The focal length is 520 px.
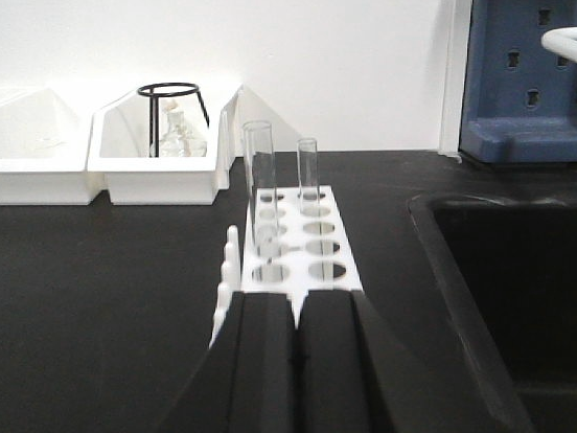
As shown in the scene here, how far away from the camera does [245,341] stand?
0.10 meters

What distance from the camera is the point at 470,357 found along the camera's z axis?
38.2 centimetres

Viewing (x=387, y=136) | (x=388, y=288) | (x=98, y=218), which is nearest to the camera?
(x=388, y=288)

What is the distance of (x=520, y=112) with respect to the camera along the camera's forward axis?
0.76m

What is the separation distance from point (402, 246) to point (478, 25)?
37.3 centimetres

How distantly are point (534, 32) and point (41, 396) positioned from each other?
0.72 metres

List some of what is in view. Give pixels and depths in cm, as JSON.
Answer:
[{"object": "blue pegboard", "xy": [525, 49], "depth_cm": 72.0}, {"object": "black sink", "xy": [525, 270], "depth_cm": 64.6}, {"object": "white test-tube rack", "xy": [296, 254], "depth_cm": 33.2}]

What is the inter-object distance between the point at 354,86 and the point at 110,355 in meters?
0.55

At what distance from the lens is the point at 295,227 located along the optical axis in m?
0.37

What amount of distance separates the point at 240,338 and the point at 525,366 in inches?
27.77

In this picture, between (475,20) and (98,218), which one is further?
(475,20)

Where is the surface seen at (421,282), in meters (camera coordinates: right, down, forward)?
(0.122, 0.061, 0.477)

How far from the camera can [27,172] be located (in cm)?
62.3

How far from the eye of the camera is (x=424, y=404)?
7.7 centimetres

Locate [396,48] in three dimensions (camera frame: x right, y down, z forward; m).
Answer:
(0.161, -0.250, 0.759)

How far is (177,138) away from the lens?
69.8 cm

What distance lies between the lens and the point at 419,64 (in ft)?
2.52

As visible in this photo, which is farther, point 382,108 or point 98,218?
point 382,108
